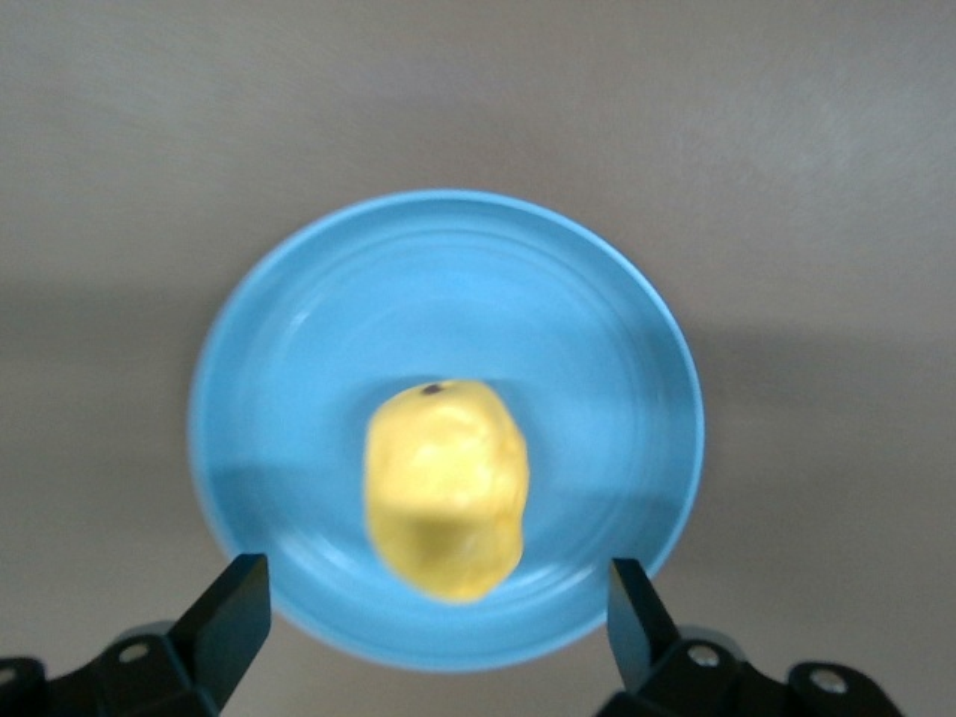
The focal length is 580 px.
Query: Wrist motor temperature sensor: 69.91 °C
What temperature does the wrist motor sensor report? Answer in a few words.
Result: 69.91 °C
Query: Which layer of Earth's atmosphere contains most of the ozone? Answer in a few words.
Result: The stratosphere
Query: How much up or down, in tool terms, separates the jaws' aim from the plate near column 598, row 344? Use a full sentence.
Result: In the tool frame, the up-or-down offset from the tool line to the plate near column 598, row 344 is 5.8 cm up.
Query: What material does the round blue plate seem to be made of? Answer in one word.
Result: Plastic
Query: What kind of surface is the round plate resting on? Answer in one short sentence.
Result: It is resting on a plain, smooth greyish-beige surface.
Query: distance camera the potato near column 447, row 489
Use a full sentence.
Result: The camera depth at the potato near column 447, row 489 is 19.8 cm.
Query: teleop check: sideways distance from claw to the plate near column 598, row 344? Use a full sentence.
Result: Seen from the wrist camera, the plate near column 598, row 344 is offset from the fingertips by 5.9 cm to the right.
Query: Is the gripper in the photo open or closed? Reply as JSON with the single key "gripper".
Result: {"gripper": "open"}
